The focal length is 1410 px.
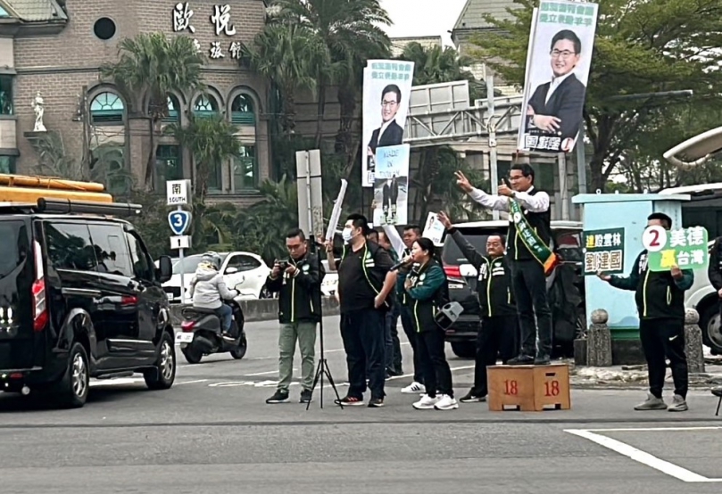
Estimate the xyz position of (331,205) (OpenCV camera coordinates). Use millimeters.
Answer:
(-1361, -1917, 65250)

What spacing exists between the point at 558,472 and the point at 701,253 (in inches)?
172

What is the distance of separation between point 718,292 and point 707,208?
28.0 feet

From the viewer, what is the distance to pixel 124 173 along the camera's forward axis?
64.6 m

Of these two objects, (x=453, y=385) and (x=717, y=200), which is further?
(x=717, y=200)

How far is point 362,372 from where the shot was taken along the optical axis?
14.8 m

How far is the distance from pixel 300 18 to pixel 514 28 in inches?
1166

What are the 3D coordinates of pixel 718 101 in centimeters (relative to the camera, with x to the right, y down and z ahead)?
(1002, -408, 3953)

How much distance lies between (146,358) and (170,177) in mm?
51226

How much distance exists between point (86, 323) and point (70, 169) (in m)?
50.2

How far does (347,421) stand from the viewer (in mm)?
13086

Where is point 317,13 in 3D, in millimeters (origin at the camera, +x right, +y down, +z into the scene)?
(-2189, -11682, 70688)

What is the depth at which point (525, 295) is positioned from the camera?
13.7m

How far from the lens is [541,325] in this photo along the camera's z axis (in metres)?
14.0

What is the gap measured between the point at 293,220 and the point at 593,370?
159 feet

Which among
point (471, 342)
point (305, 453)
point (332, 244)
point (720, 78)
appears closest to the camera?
point (305, 453)

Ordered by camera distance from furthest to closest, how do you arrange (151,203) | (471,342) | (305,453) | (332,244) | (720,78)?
(151,203), (720,78), (471,342), (332,244), (305,453)

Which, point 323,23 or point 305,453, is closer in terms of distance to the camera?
point 305,453

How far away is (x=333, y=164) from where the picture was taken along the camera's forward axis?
71.2 meters

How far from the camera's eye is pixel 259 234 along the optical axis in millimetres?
65312

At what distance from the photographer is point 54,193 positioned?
16500 mm

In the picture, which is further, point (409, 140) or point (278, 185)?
point (278, 185)

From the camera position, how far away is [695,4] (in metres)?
37.7
